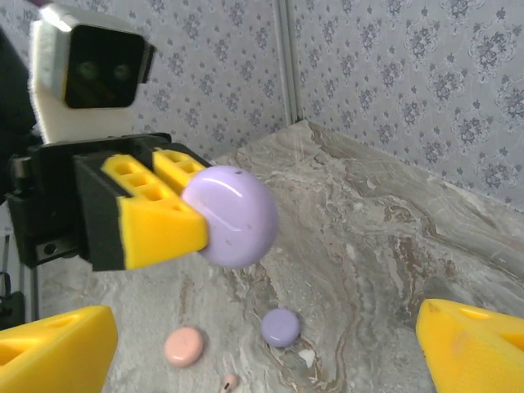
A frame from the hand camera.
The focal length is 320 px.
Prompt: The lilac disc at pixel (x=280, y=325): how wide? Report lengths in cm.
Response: approx. 5.0 cm

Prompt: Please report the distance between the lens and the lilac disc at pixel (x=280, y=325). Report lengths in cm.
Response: approx. 40.0 cm

